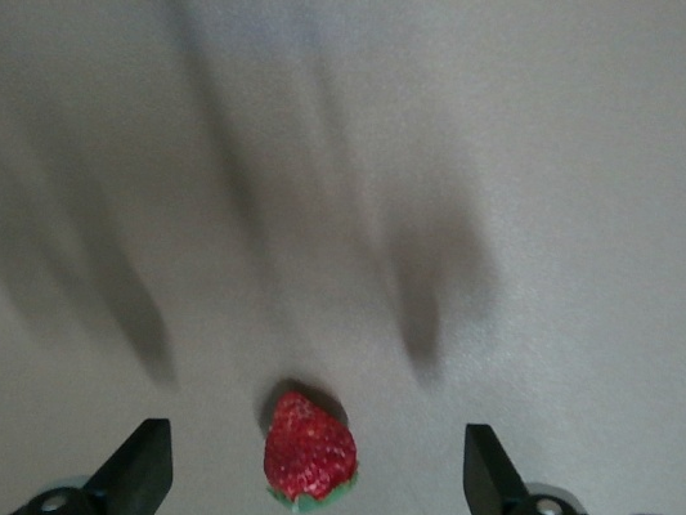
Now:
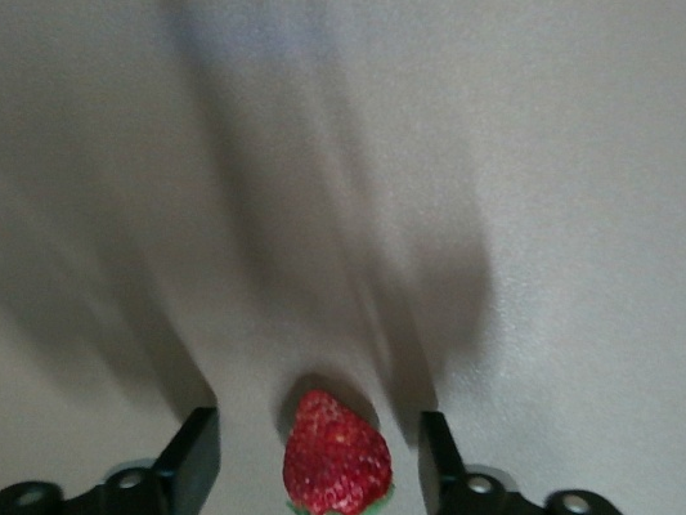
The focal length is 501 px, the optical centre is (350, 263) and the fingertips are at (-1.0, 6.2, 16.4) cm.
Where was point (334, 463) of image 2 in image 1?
[305, 453]
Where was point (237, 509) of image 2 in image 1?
[225, 495]
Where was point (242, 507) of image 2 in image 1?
[229, 494]
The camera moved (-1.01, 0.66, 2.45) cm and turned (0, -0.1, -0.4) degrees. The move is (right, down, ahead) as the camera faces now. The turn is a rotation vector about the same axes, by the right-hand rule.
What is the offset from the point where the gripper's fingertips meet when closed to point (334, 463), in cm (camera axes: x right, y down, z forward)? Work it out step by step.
Same point in image 1: (305, 453)
Lens distortion: small
Corrected for the turn = (305, 453) rotated by (0, 0.1, 0.4) degrees = (305, 453)
Disparity in x = 305 - 334 = -29 px
Pixels from centre = 305 - 350 = -45 px
Depth = (focal length * move right - pixels from centre * move ahead) / disparity = (501 * (-1.01) - (-45) * 2.45) / (-29) = (-506.01 - (-110.25)) / (-29) = -395.76 / (-29) = 13.6 cm
Right of the camera = (x - centre x) * depth / focal length = (334 - 350) * 13.6 / 501 = -0.4 cm
Down from the camera = (y - centre y) * depth / focal length = (463 - 263) * 13.6 / 501 = 5.4 cm
Offset = (right, down, depth) - fingertips = (-0.4, 5.4, 13.6) - (-1.0, 6.2, 16.4) = (0.6, -0.8, -2.8) cm
Between the fingers? maybe
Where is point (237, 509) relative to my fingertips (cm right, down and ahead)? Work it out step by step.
Same point in image 1: (225, 495)
Lens distortion: small
Corrected for the turn = (225, 495) rotated by (0, 0.1, 0.4) degrees = (224, 494)
Disparity in y = 494 - 509 = -15 px
Pixels from centre = 494 - 263 = 231 px
Depth = (focal length * move down - pixels from centre * move ahead) / disparity = (501 * 0.66 - 231 * 2.45) / (-15) = (330.66 - 565.95) / (-15) = -235.29 / (-15) = 15.7 cm
Right of the camera = (x - centre x) * depth / focal length = (237 - 350) * 15.7 / 501 = -3.5 cm
Down from the camera = (y - centre y) * depth / focal length = (509 - 263) * 15.7 / 501 = 7.7 cm
Offset = (right, down, depth) - fingertips = (-3.5, 7.7, 15.7) - (-1.0, 6.2, 16.4) = (-2.5, 1.5, -0.7) cm
Between the fingers? maybe
